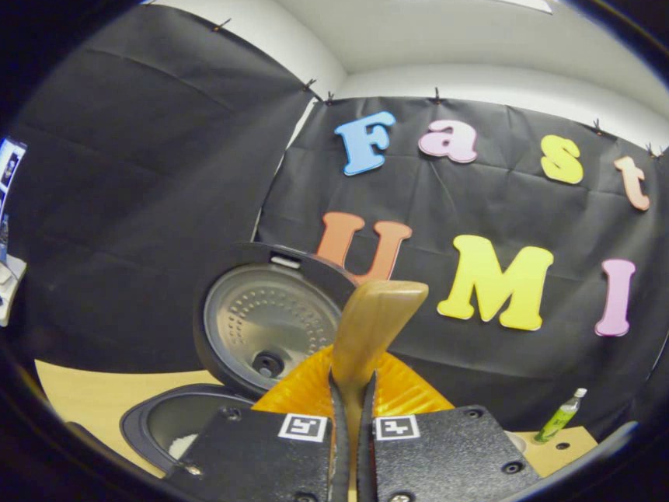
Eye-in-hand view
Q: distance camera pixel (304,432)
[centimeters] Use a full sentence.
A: Seen from the camera, pixel (304,432) lies at a depth of 5.9cm.
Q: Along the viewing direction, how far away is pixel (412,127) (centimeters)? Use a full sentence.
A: Pixel (412,127) has a depth from the camera of 92.3cm.
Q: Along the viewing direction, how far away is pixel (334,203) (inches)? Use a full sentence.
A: Pixel (334,203) is at a depth of 36.1in.
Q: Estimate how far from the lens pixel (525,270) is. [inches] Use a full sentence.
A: Pixel (525,270) has a depth from the camera of 23.9in.
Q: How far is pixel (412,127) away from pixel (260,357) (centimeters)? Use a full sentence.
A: The straight-line distance between pixel (412,127) and pixel (260,357) is 108.7cm.
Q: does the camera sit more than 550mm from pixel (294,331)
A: no
